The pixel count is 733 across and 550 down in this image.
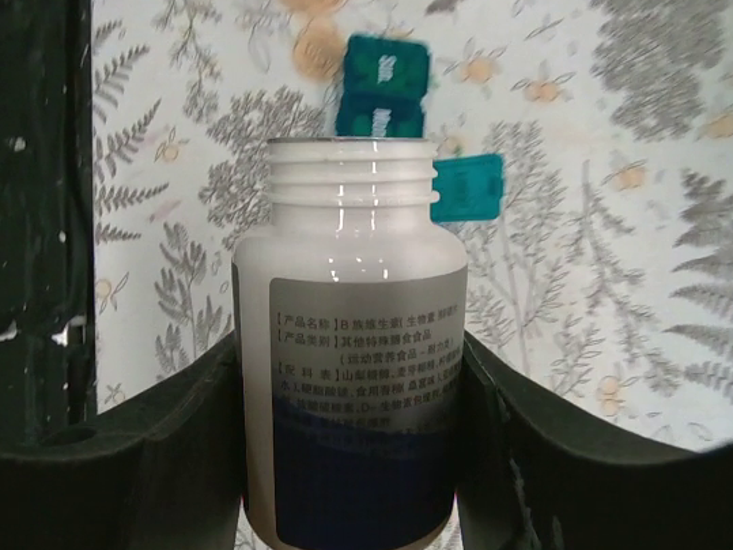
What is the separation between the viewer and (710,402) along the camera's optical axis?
0.857ft

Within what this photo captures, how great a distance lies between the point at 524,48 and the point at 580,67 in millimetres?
30

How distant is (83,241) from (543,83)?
24.3 centimetres

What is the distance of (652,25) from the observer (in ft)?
0.92

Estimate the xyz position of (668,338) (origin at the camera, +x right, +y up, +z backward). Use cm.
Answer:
(14.8, -3.1, -26.3)

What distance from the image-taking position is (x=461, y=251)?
0.350 ft

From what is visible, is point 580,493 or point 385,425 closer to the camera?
point 580,493

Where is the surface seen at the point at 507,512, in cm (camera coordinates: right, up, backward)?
(2.2, -3.7, -8.4)

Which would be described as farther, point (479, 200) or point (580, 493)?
point (479, 200)

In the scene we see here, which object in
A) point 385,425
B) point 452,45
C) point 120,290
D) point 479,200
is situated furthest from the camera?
point 452,45

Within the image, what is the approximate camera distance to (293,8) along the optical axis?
270mm

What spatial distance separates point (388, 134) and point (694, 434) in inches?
8.09

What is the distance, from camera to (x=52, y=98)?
263mm

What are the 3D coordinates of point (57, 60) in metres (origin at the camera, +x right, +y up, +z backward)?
(-0.157, 0.109, -0.265)

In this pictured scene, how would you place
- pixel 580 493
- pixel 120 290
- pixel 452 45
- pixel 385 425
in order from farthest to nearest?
pixel 452 45, pixel 120 290, pixel 385 425, pixel 580 493

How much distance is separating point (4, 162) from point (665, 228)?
1.086 ft

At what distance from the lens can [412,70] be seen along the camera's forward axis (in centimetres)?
24.5

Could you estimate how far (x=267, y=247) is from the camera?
9.8 cm

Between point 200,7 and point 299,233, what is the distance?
0.23 meters

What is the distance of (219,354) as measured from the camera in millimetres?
118

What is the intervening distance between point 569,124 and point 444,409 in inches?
8.41

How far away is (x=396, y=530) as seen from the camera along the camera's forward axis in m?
0.10
